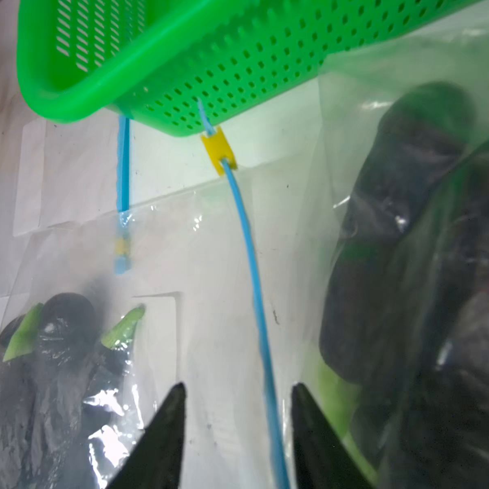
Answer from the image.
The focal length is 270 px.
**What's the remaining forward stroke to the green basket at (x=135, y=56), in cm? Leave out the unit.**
7.2

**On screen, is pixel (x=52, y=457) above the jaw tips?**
no

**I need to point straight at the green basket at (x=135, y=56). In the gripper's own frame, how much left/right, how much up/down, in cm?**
left 4.4, up 10.1

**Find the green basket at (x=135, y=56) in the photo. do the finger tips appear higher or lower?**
lower

